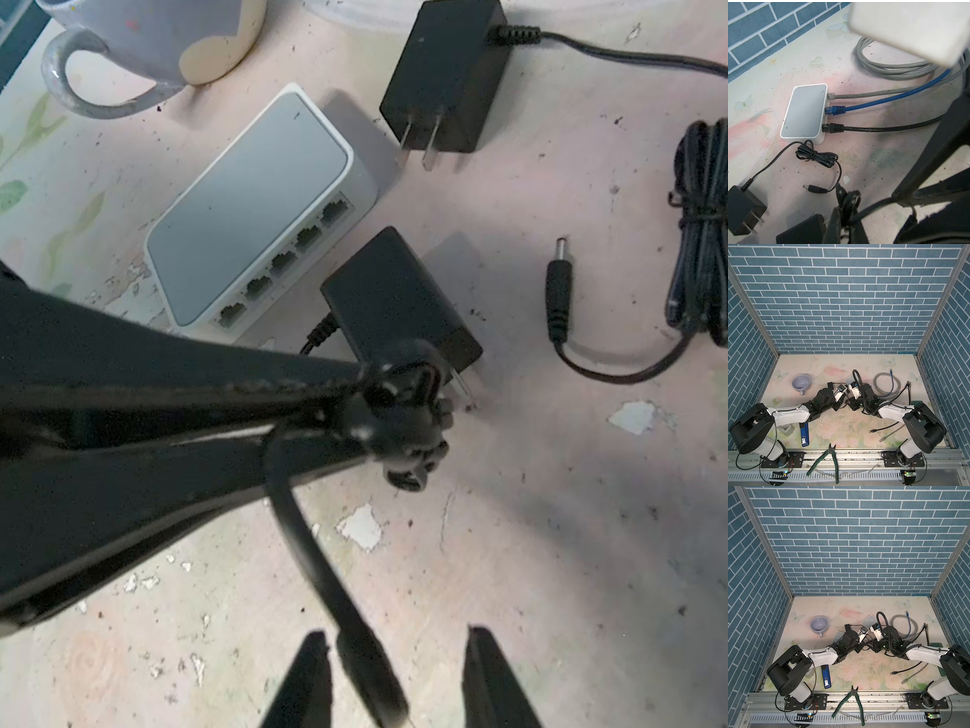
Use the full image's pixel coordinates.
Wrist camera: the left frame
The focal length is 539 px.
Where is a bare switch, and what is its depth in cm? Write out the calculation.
Position in the image: (257, 212)
Opposite edges: (166, 307), (342, 134)
Size in pixels = sqrt((342 - 166)**2 + (307 - 134)**2) = 247 px
Real size ~ 10.5 cm
Distance from the camera = focal length * real size / size in pixels = 539 * 10.5 / 247 = 22.9 cm
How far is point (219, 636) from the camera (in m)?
0.199
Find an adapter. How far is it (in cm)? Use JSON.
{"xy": [393, 298], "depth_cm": 18.0}
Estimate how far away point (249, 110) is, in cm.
29.7
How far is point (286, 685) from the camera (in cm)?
8.0
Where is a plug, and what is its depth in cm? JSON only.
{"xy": [371, 679], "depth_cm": 7.0}
